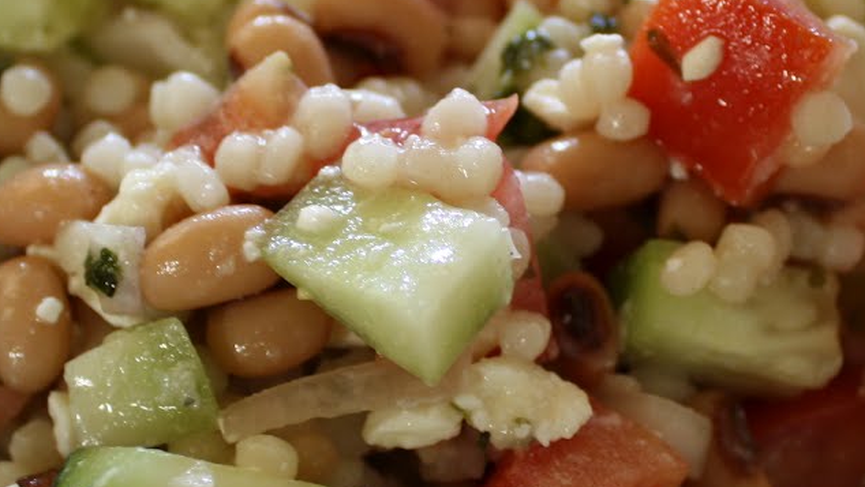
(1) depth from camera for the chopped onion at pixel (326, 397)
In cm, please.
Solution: The chopped onion at pixel (326, 397) is at a depth of 14.6 cm.
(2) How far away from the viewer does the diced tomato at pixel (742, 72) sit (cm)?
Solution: The camera is separated from the diced tomato at pixel (742, 72) by 15.3 cm.
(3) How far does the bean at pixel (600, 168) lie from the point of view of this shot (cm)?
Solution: The z-distance from the camera to the bean at pixel (600, 168) is 15.5 cm.
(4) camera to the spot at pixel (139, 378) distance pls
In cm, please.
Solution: The depth of the spot at pixel (139, 378) is 14.5 cm.
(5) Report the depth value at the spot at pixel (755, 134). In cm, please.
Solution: Measured from the camera, the spot at pixel (755, 134) is 15.4 cm away.
